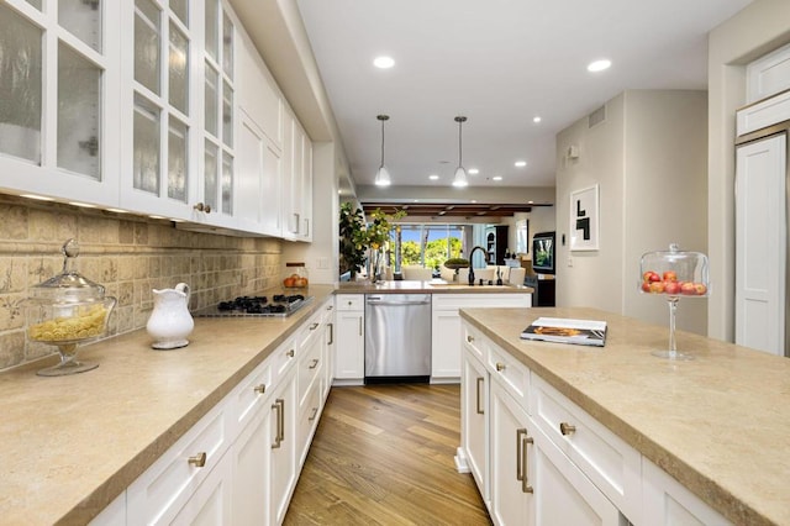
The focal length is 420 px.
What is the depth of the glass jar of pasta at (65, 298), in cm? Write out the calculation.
Edges: (75, 241), (37, 373)
Physical size ≈ 32.8 cm
Apparent size = sqrt((75 - 37)^2 + (373 - 241)^2) = 137 px
Distance = focal length * physical size / apparent size = 420 * 32.8 / 137 = 100.6 cm
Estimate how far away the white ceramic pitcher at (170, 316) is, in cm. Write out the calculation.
Edges: (178, 283), (178, 348)
Physical size ≈ 19.9 cm
Apparent size = 348 - 283 = 65 px
Distance = focal length * physical size / apparent size = 420 * 19.9 / 65 = 128.6 cm
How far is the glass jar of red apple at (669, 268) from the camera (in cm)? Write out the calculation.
Edges: (639, 271), (708, 271)
Physical size ≈ 21.1 cm
Apparent size = 708 - 639 = 69 px
Distance = focal length * physical size / apparent size = 420 * 21.1 / 69 = 128.4 cm
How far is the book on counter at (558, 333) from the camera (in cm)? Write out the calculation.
Edges: (522, 331), (606, 338)
Physical size ≈ 30.0 cm
Apparent size = sqrt((606 - 522)^2 + (338 - 331)^2) = 84 px
Distance = focal length * physical size / apparent size = 420 * 30.0 / 84 = 150.0 cm
